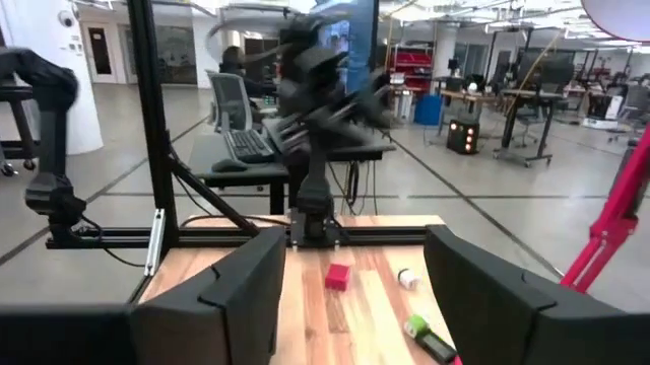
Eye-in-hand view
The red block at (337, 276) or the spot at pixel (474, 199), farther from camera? the spot at pixel (474, 199)
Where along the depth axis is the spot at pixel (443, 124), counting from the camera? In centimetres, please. 654.3 cm
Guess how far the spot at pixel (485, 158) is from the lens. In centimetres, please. 517.8 cm
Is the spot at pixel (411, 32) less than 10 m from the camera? yep
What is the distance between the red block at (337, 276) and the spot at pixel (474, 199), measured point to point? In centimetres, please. 337.5 cm
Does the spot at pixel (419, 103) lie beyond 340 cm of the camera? yep
